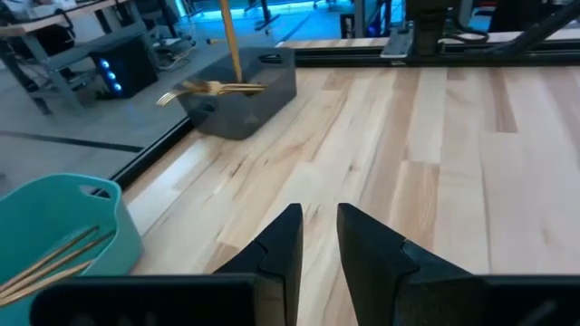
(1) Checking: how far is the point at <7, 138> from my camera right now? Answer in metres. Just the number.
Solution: 2.706
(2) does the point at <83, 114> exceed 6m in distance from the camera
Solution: no
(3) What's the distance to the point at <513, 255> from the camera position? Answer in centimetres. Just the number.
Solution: 24.9
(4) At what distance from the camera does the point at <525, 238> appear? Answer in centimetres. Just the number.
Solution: 26.0
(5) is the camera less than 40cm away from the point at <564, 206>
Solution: yes
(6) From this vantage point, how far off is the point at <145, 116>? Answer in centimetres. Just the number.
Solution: 258.5
